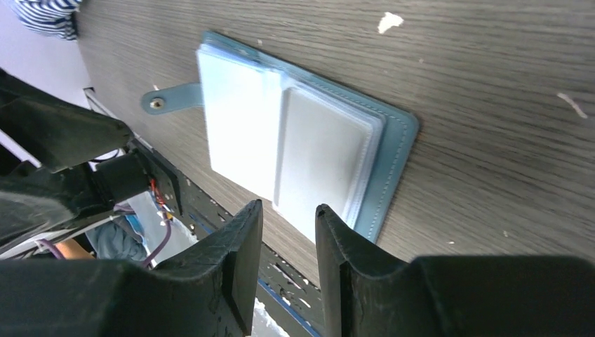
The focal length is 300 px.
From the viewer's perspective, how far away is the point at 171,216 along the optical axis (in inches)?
18.46

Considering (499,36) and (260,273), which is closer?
(499,36)

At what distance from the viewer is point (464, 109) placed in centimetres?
10.8

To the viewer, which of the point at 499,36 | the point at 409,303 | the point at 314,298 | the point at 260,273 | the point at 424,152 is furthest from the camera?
the point at 260,273

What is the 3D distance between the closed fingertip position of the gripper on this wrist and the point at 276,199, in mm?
59

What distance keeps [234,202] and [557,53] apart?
0.823 ft

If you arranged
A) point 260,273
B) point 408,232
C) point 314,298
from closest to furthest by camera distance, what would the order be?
point 408,232 < point 314,298 < point 260,273

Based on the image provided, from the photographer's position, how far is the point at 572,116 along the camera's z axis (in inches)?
3.42

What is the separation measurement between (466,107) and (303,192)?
101mm

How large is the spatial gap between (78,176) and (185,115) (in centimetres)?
19.3

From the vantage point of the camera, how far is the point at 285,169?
18.9 cm

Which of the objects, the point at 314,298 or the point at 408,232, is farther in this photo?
the point at 314,298

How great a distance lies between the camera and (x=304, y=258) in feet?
0.767

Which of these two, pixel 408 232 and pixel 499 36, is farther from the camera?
pixel 408 232

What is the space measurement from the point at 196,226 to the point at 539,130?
377mm

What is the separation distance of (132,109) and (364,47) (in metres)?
0.390

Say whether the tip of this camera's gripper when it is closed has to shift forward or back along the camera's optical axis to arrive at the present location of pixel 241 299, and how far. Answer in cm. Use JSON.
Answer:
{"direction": "back", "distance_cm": 6.3}

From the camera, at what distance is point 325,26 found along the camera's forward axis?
0.137 meters

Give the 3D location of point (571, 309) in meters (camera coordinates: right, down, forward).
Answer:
(0.029, 0.014, 0.031)

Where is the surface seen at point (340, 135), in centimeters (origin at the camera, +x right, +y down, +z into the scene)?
(2.2, -1.7, 14.5)

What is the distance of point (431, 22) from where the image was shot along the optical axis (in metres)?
0.104

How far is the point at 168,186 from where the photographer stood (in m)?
0.408

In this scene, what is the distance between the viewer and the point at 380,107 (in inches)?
5.10

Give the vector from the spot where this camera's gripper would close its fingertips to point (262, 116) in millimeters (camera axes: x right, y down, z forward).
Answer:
(-16, -52, 36)

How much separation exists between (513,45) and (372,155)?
0.064 metres

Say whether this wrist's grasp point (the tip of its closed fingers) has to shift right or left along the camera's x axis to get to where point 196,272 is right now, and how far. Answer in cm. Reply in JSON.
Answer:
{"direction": "left", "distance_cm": 1.7}

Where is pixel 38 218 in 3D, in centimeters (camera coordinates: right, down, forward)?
(-11.9, 2.2, 14.0)
